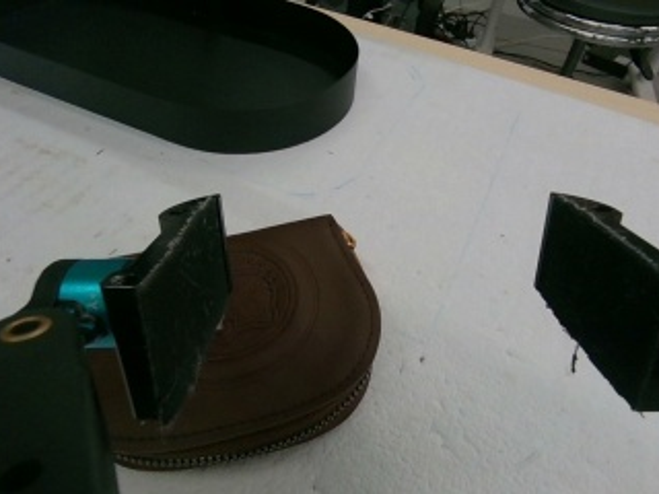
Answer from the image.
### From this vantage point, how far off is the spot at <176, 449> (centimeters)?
13.5 centimeters.

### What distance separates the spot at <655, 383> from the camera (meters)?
0.076 meters.

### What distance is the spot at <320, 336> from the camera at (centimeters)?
15.2 centimeters.

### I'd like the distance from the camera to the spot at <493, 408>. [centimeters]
16.9 centimeters.

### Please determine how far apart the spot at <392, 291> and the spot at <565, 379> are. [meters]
0.080 meters.

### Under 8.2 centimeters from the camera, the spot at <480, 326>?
No.

